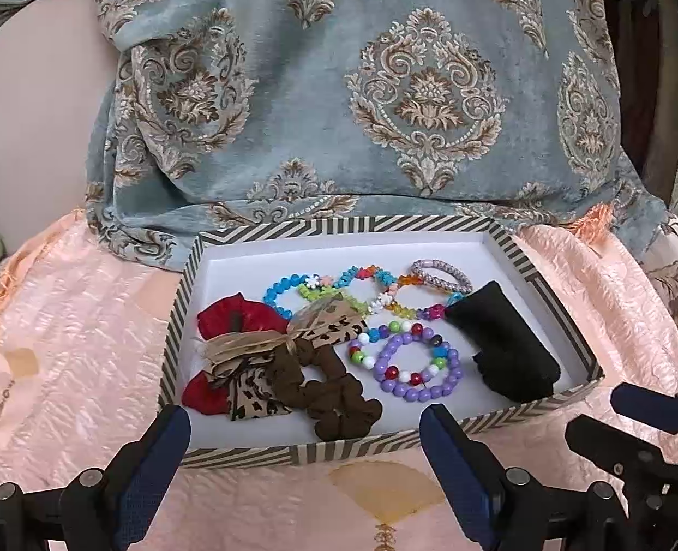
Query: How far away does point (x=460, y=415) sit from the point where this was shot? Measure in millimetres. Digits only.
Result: 214
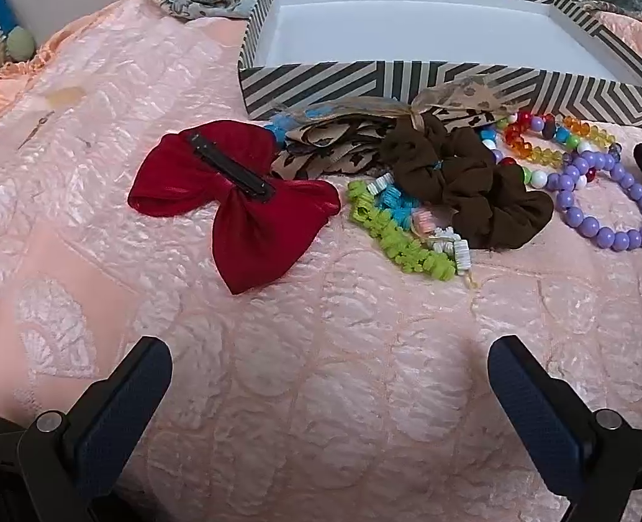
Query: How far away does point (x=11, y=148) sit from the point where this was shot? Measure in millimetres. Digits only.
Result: 246
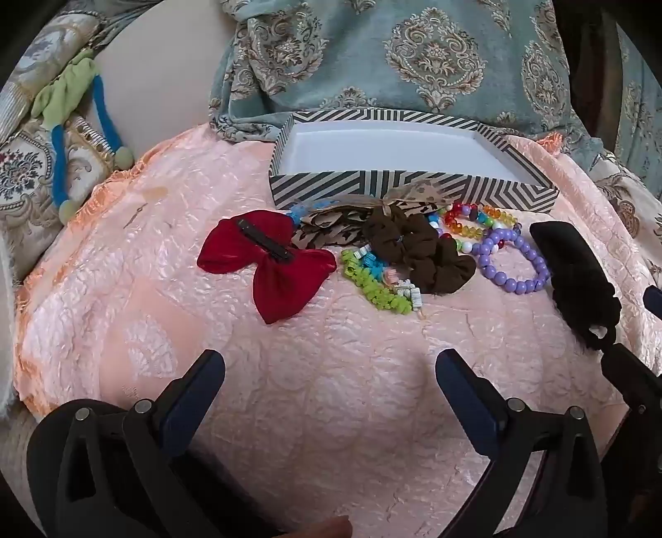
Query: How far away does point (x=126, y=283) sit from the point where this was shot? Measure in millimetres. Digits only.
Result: 163
